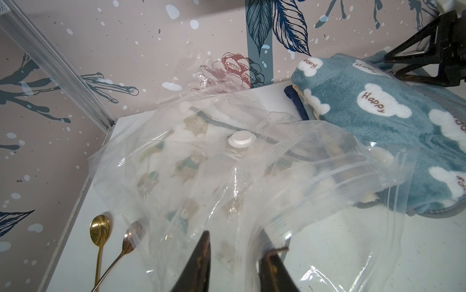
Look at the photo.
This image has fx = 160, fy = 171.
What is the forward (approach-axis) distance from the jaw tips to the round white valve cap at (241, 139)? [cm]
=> 28
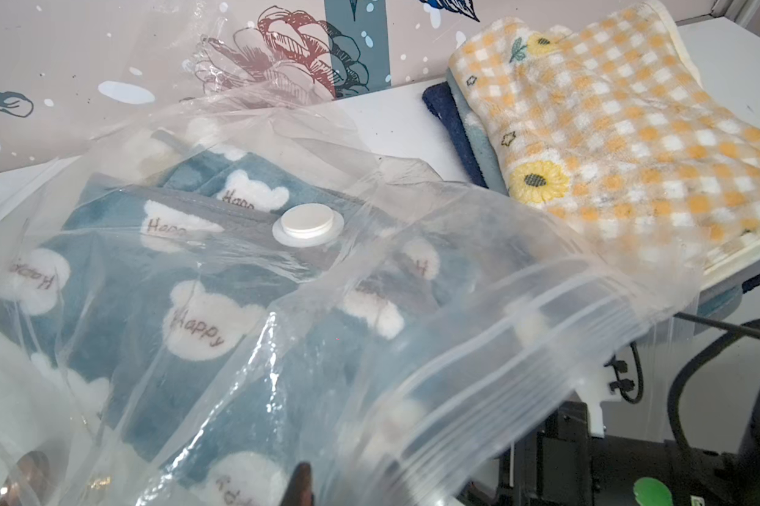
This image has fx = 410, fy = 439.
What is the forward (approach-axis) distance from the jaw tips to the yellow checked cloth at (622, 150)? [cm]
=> 29
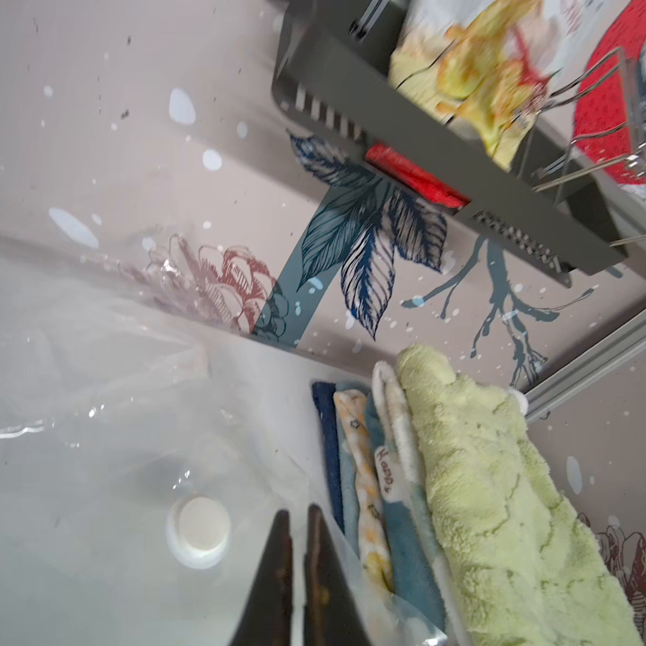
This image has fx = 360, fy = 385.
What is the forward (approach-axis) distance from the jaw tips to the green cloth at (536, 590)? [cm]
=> 11
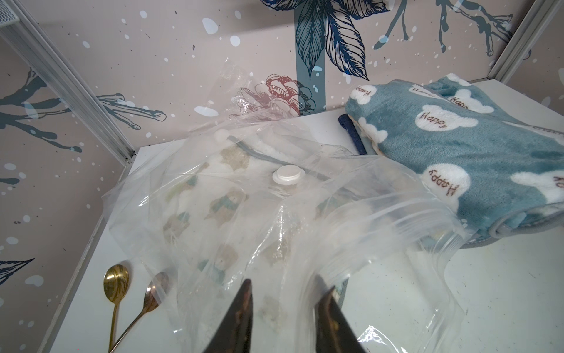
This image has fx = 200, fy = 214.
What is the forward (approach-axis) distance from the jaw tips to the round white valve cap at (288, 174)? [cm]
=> 29
